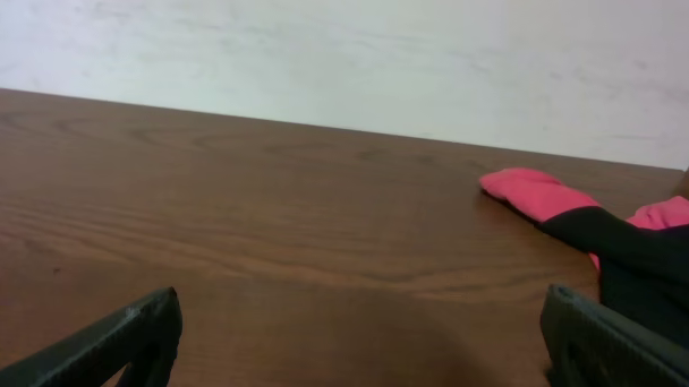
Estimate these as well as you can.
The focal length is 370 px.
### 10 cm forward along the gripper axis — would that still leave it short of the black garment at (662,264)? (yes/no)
yes

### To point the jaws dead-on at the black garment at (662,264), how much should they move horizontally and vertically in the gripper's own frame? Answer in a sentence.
Move the gripper 29.8 cm right and 15.2 cm down.

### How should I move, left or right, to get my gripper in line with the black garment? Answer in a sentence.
The answer is right.

